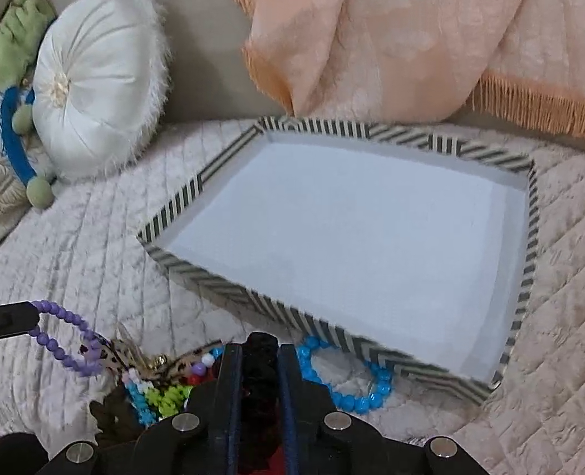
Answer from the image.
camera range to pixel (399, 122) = 40.1 centimetres.
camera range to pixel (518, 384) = 17.6 centimetres.
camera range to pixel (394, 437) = 17.7 centimetres.
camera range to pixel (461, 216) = 28.0 centimetres.
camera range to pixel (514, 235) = 25.1 centimetres.
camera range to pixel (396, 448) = 6.6 centimetres.
